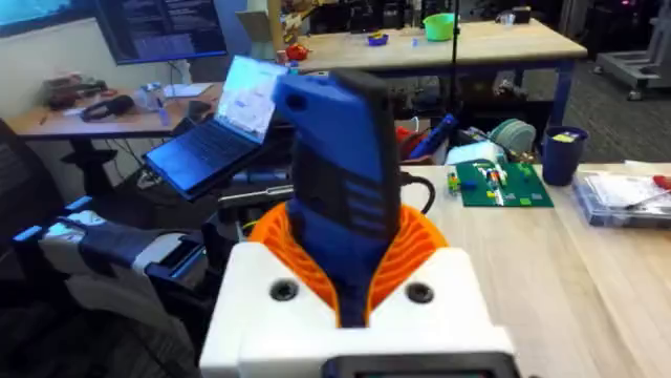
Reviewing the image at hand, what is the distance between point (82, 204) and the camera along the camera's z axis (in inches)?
19.15

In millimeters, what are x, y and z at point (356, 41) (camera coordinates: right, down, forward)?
(110, -940, 2541)

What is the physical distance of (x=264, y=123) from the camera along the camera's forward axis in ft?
3.446

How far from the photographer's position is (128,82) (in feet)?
8.637

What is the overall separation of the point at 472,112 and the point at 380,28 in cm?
106.9

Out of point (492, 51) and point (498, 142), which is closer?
point (498, 142)

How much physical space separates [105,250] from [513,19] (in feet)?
9.083

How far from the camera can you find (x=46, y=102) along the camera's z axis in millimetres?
2011

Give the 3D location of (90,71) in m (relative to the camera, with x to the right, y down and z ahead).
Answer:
(-1.535, -0.684, 2.351)

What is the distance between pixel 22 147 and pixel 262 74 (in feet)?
4.086

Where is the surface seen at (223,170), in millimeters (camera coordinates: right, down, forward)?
(-299, -32, 982)

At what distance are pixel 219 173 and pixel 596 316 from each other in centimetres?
82.0

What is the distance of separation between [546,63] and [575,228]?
164.6cm

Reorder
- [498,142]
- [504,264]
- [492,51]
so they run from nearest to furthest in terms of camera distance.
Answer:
[504,264] → [498,142] → [492,51]

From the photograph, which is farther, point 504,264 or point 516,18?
point 516,18

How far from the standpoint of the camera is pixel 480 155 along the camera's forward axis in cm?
92.1

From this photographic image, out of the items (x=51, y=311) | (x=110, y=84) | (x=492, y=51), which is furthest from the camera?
(x=110, y=84)

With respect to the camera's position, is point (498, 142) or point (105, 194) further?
point (105, 194)

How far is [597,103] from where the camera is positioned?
3.268m

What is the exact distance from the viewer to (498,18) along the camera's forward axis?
2630mm

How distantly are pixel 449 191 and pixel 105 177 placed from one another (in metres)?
1.831

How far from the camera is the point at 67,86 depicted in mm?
2005

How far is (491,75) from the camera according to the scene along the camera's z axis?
2476 millimetres
